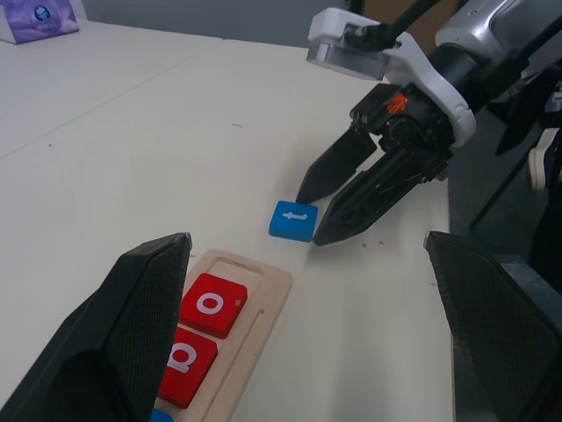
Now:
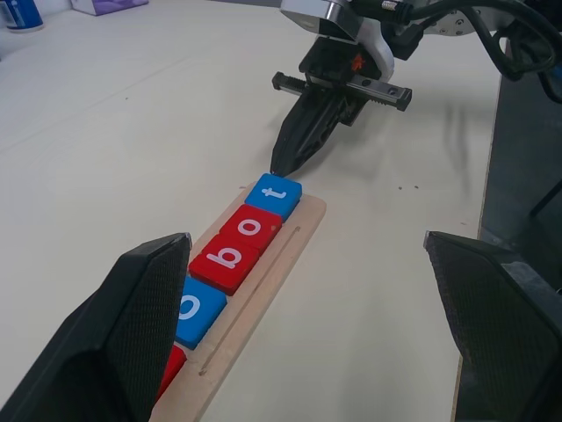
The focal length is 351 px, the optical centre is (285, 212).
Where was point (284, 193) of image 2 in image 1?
moved
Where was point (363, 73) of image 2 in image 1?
moved
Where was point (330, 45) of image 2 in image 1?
moved
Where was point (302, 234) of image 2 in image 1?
[267, 317]
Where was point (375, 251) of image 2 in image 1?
[349, 329]
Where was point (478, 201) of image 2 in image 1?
hidden
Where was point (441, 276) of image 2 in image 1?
on the gripper
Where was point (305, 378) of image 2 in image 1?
out of view
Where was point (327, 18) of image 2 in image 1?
moved
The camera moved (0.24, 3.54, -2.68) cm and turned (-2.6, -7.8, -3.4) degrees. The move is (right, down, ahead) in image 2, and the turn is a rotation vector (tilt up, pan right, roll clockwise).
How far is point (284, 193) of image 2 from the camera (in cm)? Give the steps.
Match in image 1: it moved, so can't triangulate
Depth by eye ≈ 23.6 cm
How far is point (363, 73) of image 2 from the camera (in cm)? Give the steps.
Match in image 1: it moved, so can't triangulate
Depth by eye ≈ 26.5 cm
